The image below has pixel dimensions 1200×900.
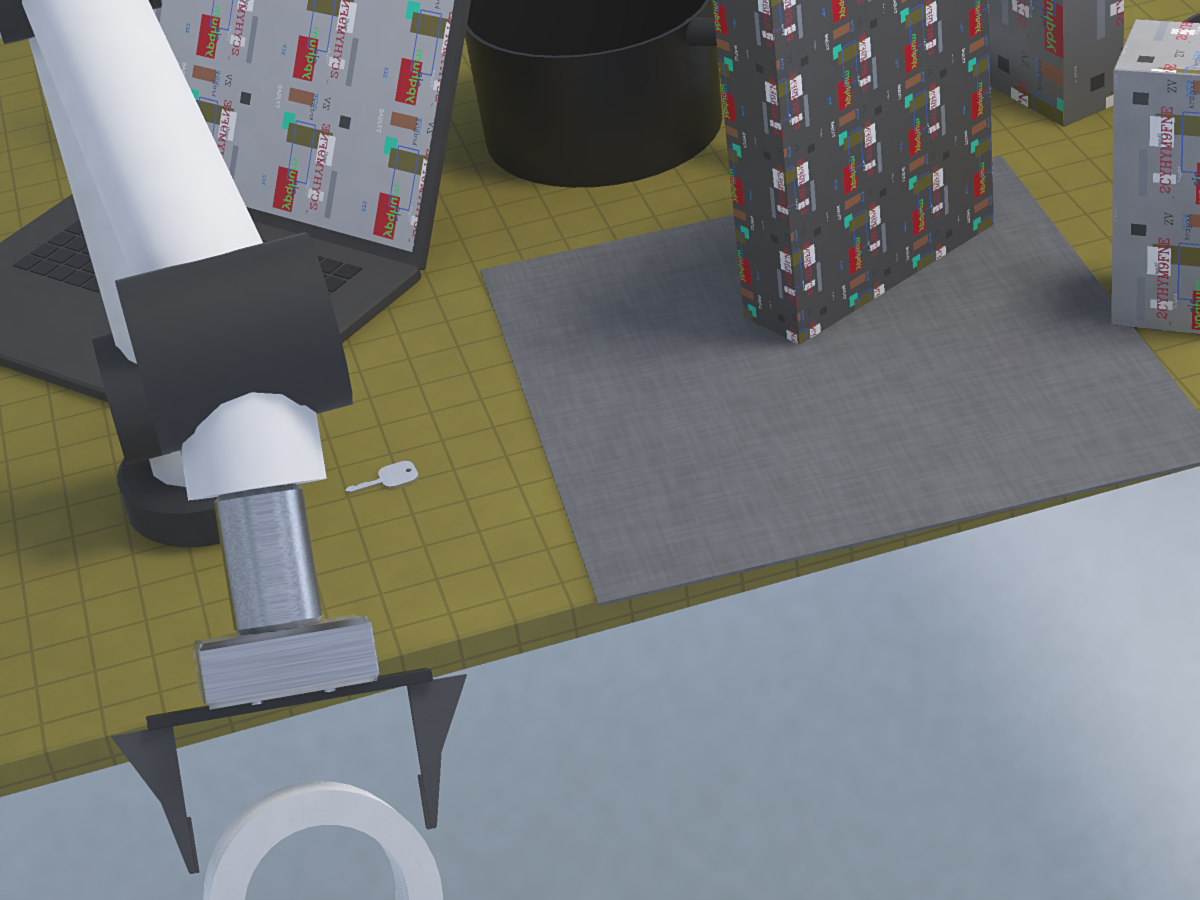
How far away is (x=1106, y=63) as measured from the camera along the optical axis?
1.848m

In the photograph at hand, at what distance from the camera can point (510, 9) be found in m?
1.959

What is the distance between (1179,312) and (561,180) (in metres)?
0.512

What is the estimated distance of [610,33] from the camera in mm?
2000

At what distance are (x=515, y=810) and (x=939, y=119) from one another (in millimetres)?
1166

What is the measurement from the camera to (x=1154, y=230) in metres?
1.572

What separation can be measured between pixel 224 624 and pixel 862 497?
40.7cm

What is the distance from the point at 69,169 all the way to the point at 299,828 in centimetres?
50.7

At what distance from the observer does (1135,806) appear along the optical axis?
97.90 inches

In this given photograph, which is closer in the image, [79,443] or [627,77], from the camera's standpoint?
[79,443]

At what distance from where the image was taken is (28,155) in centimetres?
202.6

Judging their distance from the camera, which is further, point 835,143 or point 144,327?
point 835,143

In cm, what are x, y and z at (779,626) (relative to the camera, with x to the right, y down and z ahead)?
(20.9, 20.6, 278.4)

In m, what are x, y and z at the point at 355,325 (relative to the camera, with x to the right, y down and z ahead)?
(-0.177, -0.090, 1.733)

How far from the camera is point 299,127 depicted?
6.012 ft

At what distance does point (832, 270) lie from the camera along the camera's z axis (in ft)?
5.395

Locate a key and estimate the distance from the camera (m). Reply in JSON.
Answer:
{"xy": [390, 478], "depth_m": 1.582}

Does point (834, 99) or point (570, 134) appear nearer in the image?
point (834, 99)
